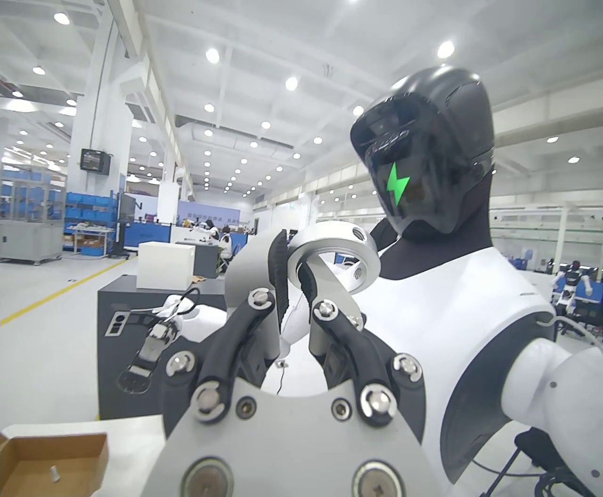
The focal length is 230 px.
(1) What's the range from the camera to the point at x=84, y=228 (m)? Round it. Leave out the unit.
Solution: 5.0
(2) Estimate the camera's range to the point at x=336, y=18. In m, please. Round it. Leave out the unit.
Solution: 3.2
(3) Along the viewing direction, how far away is the point at x=48, y=236 (m)? Round it. Leave out the unit.
Solution: 4.4
(4) depth from camera for the point at x=515, y=91
In m, please. Round it. Leave out the unit.
Solution: 3.6
(5) Which is farther from the spot the photo was taken from, the point at x=106, y=44 or the point at x=154, y=403?
Solution: point at x=106, y=44
(6) From the camera, how far is the point at x=163, y=311 (m)? Round it. Leave out the unit.
Solution: 0.6
